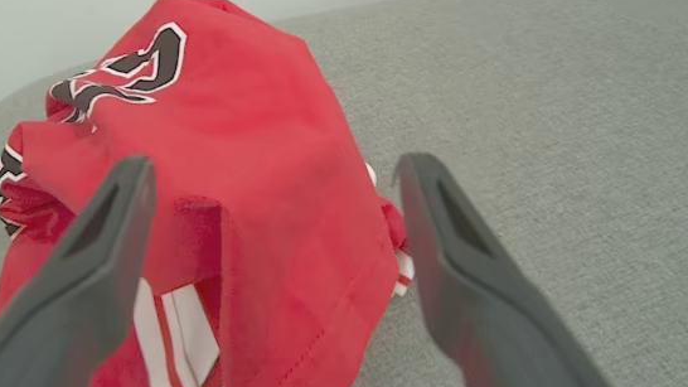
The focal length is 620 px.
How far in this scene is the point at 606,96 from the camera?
37.0 cm

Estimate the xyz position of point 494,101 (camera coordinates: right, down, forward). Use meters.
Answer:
(0.083, -0.051, 0.358)

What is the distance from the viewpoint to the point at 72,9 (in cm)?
49.1

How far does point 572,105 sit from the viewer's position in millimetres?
359

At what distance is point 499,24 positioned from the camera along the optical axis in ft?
1.40

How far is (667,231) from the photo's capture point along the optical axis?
300mm

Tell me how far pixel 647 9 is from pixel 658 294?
0.26 metres

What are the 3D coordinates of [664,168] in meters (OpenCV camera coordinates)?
(0.155, -0.013, 0.328)

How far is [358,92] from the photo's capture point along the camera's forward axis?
14.04 inches

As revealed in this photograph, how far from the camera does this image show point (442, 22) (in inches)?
16.74

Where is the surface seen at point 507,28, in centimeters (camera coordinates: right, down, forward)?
(10.7, -10.9, 42.1)

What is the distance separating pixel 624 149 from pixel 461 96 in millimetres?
85

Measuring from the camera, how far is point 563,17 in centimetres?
43.8

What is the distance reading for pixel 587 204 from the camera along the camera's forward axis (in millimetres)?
306
